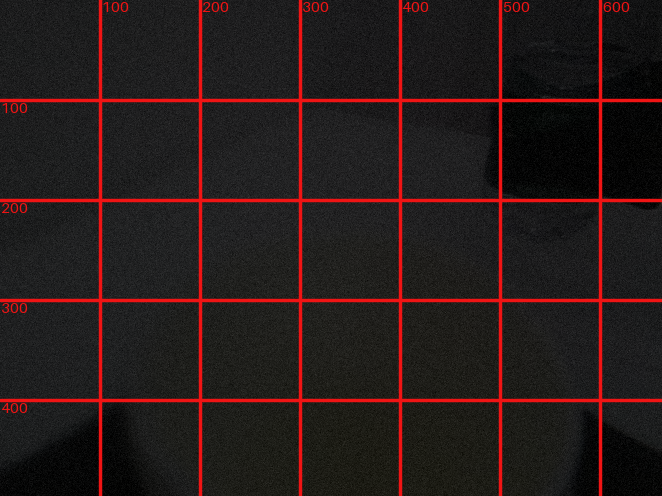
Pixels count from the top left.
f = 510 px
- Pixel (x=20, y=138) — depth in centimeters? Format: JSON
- {"value_cm": 37.8}
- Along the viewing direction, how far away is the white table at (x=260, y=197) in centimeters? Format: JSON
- {"value_cm": 47.0}
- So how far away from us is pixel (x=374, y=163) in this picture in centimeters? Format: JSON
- {"value_cm": 54.3}
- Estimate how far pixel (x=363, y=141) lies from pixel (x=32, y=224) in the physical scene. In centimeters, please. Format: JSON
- {"value_cm": 35.5}
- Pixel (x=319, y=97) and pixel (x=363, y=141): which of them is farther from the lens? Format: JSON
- {"value": "pixel (x=319, y=97)"}
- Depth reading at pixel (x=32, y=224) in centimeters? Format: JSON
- {"value_cm": 41.5}
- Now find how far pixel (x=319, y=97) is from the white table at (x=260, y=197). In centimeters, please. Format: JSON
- {"value_cm": 31.0}
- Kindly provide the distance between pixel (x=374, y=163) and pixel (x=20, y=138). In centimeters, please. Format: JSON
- {"value_cm": 32.2}
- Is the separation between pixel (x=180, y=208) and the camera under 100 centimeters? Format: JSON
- {"value": true}
